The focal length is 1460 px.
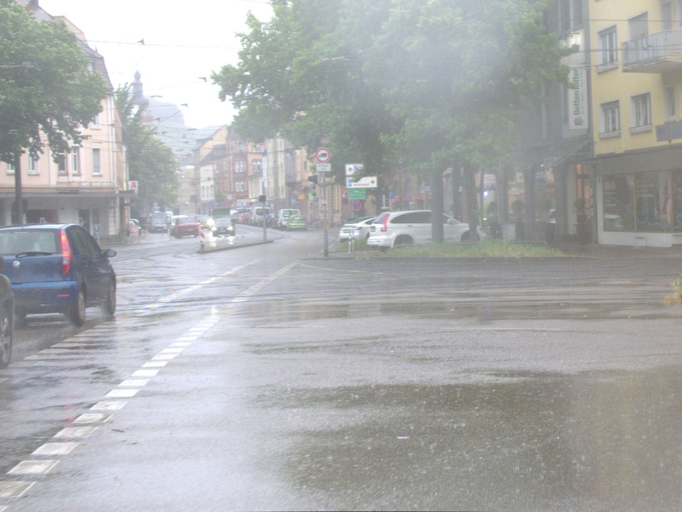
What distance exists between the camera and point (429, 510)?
25.7 ft

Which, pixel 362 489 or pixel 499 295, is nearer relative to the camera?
pixel 362 489

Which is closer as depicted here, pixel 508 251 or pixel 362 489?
pixel 362 489

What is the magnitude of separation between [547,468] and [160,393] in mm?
4981

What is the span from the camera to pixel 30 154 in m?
79.7

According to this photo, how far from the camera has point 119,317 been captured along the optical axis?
74.5 ft

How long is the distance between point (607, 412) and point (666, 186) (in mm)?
43869

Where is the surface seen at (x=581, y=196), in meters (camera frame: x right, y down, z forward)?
(10.16, -2.48, 61.64)

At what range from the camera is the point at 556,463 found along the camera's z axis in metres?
9.26

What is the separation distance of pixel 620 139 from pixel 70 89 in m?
35.6

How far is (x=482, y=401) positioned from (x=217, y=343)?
5.95 m

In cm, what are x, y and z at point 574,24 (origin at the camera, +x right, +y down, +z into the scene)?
(973, -958, 6078)

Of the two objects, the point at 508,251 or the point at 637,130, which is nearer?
the point at 508,251

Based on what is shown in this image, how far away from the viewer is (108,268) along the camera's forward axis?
792 inches

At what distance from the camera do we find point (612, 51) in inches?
2195

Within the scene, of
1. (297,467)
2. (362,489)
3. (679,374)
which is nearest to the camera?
(362,489)

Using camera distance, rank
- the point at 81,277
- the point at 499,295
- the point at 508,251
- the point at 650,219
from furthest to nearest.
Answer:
1. the point at 650,219
2. the point at 508,251
3. the point at 499,295
4. the point at 81,277

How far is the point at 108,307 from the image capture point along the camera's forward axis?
22.2 metres

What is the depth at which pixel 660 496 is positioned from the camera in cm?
816

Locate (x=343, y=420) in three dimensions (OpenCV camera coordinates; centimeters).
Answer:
(2, 125, 1115)

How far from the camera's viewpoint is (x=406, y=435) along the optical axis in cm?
1044

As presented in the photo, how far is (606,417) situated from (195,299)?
17.0 metres

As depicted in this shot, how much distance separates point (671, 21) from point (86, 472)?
43.0m
